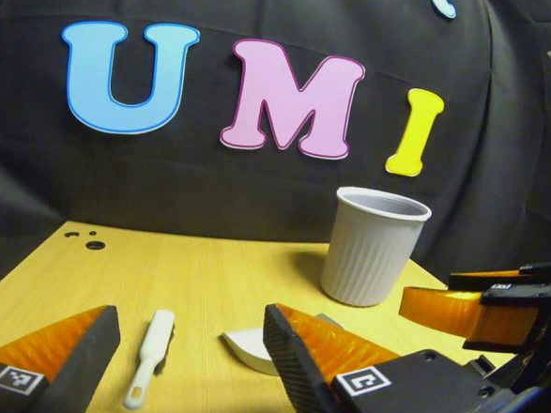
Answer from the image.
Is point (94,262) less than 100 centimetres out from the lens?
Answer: Yes
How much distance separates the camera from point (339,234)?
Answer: 65.5 centimetres
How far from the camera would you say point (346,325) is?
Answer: 57.3 centimetres
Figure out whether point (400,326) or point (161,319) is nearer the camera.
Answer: Point (161,319)
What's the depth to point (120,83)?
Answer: 55.6 centimetres
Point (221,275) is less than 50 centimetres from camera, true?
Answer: No
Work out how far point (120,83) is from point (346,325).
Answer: 77.8 centimetres
